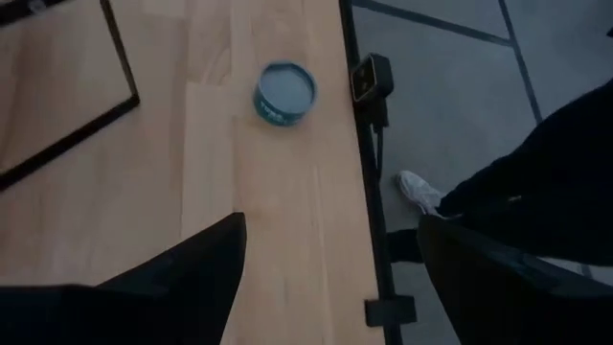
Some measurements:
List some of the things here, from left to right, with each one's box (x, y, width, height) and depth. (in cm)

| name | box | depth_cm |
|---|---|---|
| teal round tin | [254, 61, 63, 65] | 32.6 |
| white shoe | [397, 171, 46, 46] | 139.3 |

